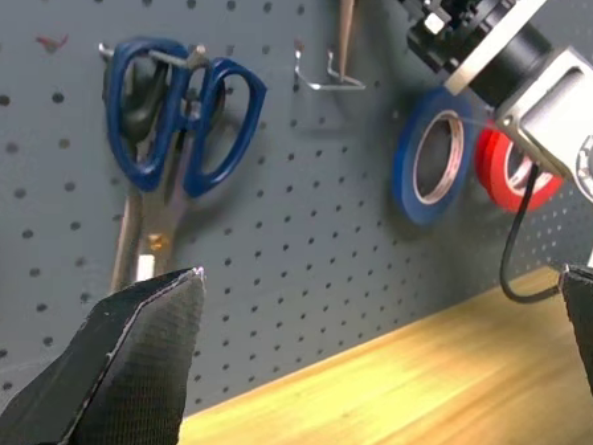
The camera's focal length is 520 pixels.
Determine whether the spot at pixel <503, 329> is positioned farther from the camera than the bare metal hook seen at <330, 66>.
yes
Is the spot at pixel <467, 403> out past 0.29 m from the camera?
yes
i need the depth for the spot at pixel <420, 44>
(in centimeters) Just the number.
29.8
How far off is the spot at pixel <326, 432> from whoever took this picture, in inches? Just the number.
16.2
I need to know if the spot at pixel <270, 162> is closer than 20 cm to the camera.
no
